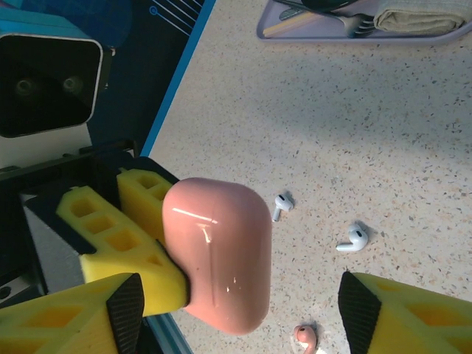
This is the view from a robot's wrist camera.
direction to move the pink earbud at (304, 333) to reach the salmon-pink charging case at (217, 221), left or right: left
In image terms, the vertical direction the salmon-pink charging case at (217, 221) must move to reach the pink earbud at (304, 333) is down.
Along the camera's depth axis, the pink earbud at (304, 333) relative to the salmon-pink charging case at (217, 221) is farther.
